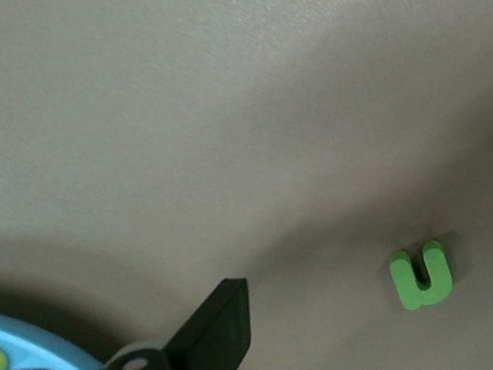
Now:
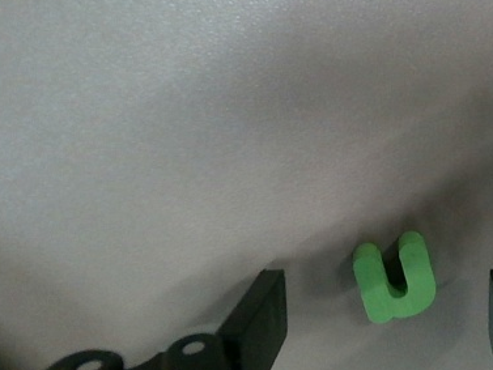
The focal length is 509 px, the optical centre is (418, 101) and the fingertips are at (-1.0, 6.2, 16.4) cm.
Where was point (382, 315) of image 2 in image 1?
[413, 304]
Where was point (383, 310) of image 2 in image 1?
[413, 300]
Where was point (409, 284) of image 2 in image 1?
[432, 280]
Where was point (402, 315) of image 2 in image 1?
[427, 303]
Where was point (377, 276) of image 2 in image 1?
[408, 274]
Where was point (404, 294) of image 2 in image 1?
[429, 287]
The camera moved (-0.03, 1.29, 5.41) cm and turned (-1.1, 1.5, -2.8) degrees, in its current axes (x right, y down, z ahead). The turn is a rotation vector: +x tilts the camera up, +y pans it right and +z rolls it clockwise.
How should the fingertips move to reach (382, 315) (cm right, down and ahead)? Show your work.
Match in image 1: (413, 304)
Lens distortion: small
Without the rotation = (413, 304) rotated by (1.1, -1.5, 2.8) degrees = (390, 292)
Shift in y = 292 - 315 = -23 px
Pixels from centre = 292 - 101 = 191 px
Depth = (focal length · move down - pixels from centre · move ahead) / shift = (509 · 1.29 - 191 · 5.41) / (-23) = (656.61 - 1033.31) / (-23) = -376.7 / (-23) = 16.4 cm
Right of the camera = (x - centre x) · depth / focal length = (382 - 418) · 16.4 / 509 = -1.2 cm
Down from the camera = (y - centre y) · depth / focal length = (315 - 101) · 16.4 / 509 = 6.9 cm
Offset = (right, down, depth) - fingertips = (-1.2, 6.9, 16.4) - (-1.0, 6.2, 16.4) = (-0.2, 0.7, 0.0) cm
Is that point where the fingertips would close? yes
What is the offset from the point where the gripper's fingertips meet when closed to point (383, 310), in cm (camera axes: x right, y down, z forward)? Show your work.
Match in image 1: (413, 300)
Lens distortion: small
Without the rotation = (413, 300) rotated by (1.1, -1.5, 2.8) degrees = (390, 288)
Shift in y = 288 - 310 = -22 px
Pixels from centre = 288 - 101 = 187 px
Depth = (focal length · move down - pixels from centre · move ahead) / shift = (509 · 1.29 - 187 · 5.41) / (-22) = (656.61 - 1011.67) / (-22) = -355.06 / (-22) = 16.1 cm
Right of the camera = (x - centre x) · depth / focal length = (383 - 418) · 16.1 / 509 = -1.1 cm
Down from the camera = (y - centre y) · depth / focal length = (310 - 101) · 16.1 / 509 = 6.6 cm
Offset = (right, down, depth) - fingertips = (-1.1, 6.6, 16.1) - (-1.0, 6.2, 16.4) = (-0.1, 0.4, -0.3) cm
Is that point where the fingertips would close? yes
